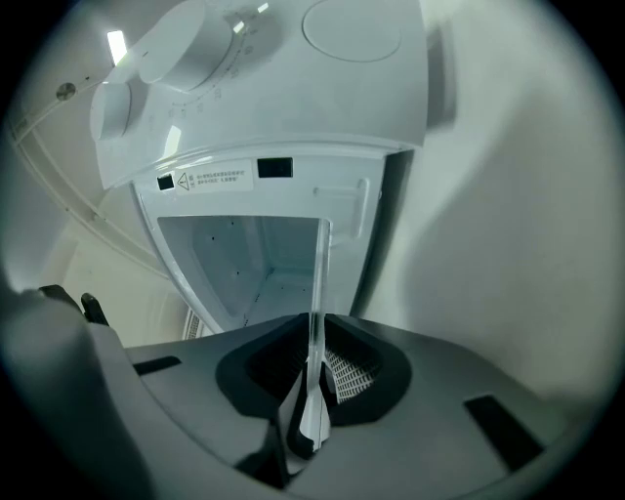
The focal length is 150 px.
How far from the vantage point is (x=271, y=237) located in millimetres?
412

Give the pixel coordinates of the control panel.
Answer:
(245,88)

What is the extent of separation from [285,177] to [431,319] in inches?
4.35

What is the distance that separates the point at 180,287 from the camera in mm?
160

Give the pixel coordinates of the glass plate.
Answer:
(320, 283)

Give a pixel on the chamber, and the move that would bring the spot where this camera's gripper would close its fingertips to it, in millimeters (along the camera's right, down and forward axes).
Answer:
(245, 264), offset (-164, -11, 239)

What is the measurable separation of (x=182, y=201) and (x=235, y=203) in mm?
54

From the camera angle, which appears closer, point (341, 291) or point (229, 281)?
point (341, 291)

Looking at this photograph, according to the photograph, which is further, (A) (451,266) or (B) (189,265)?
(B) (189,265)

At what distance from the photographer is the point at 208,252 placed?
210mm

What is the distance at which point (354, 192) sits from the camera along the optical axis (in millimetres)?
83

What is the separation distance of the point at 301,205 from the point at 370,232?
4.9 centimetres

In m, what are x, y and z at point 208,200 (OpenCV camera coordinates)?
(-0.077, -0.034, 0.091)

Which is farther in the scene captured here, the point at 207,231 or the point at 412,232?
the point at 207,231

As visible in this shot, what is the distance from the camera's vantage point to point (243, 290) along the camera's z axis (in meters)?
0.32

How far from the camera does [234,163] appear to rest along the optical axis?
0.08 metres

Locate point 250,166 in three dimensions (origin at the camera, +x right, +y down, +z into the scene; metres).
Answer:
(-0.038, -0.049, 0.078)

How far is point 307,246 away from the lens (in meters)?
0.42

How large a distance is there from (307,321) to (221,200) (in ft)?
0.34

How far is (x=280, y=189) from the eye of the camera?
3.34 inches
